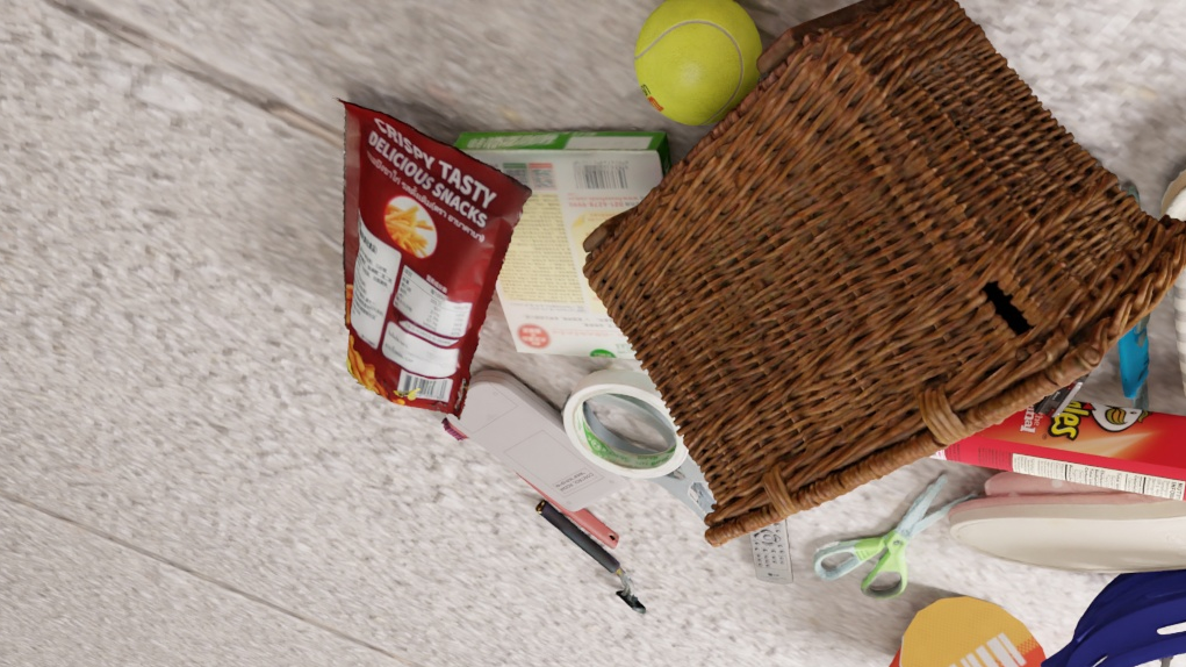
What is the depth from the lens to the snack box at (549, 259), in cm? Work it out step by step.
Edge pixels: (565, 131), (565, 356)
Actual span across the view ~ 14.4 cm
Span in pixels = 356 - 131 = 225 px
Focal length ~ 1070 px
Distance = focal length * actual span / span in pixels = 1070 * 14.4 / 225 = 68.5 cm
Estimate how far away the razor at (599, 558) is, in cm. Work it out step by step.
Edge pixels: (542, 501), (645, 609)
Actual span across the view ~ 13.3 cm
Span in pixels = sqrt((645 - 542)**2 + (609 - 501)**2) = 149 px
Distance = focal length * actual span / span in pixels = 1070 * 13.3 / 149 = 95.5 cm
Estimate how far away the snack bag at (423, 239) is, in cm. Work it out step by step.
Edge pixels: (430, 136), (430, 410)
Actual span across the view ~ 17.9 cm
Span in pixels = 410 - 136 = 274 px
Distance = focal length * actual span / span in pixels = 1070 * 17.9 / 274 = 69.9 cm
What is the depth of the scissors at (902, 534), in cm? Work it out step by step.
Edge pixels: (829, 580), (971, 495)
Actual span across the view ~ 13.0 cm
Span in pixels = sqrt((971 - 829)**2 + (580 - 495)**2) = 165 px
Distance = focal length * actual span / span in pixels = 1070 * 13.0 / 165 = 84.3 cm
